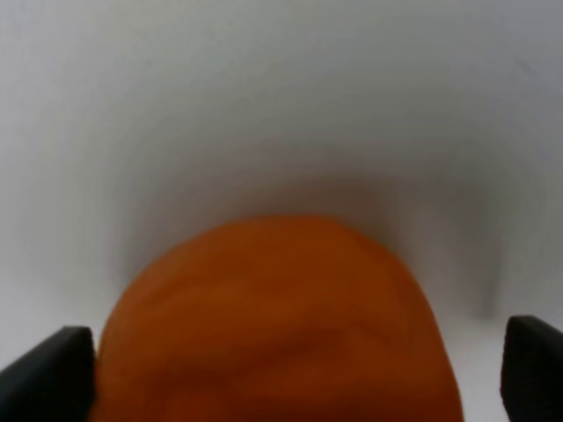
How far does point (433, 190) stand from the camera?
124mm

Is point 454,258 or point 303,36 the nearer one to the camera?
point 303,36

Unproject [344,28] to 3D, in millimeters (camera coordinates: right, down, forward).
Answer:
(12, -37, 109)

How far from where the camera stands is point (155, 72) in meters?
0.115

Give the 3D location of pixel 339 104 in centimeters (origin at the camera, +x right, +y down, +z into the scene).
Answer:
(1.2, -2.3, 11.6)

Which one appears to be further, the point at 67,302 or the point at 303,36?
the point at 67,302

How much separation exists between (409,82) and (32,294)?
0.109 metres

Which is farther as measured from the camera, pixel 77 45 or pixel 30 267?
pixel 30 267

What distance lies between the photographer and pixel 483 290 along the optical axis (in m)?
0.135

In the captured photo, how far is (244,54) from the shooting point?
0.113 m

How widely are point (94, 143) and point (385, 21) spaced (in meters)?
0.069

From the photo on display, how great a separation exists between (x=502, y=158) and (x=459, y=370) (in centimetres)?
6.1

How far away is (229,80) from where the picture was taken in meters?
0.115

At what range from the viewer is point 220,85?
4.56 inches

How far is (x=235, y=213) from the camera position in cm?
12.9

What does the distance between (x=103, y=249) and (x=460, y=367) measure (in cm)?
9.9

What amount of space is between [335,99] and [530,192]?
5.0cm

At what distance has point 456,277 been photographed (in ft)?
0.440

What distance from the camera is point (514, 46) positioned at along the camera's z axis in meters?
0.110

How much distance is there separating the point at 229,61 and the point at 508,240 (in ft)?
0.253

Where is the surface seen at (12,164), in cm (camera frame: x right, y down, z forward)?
(-6.3, -1.1, 12.7)
